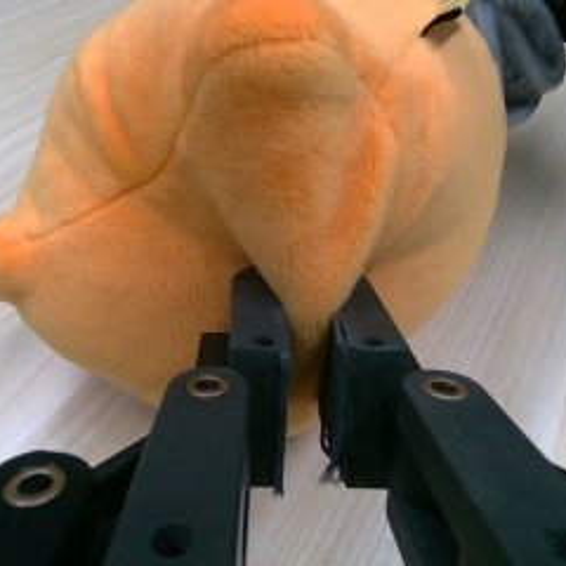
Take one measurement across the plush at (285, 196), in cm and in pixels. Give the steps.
True size ~ 10.6 cm
Edges: (62, 71), (453, 290)
Size in the image = sqrt((453 - 62)**2 + (290 - 71)**2) = 448 px
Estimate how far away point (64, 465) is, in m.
0.06
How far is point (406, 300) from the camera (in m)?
0.12
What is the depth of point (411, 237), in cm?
10.9
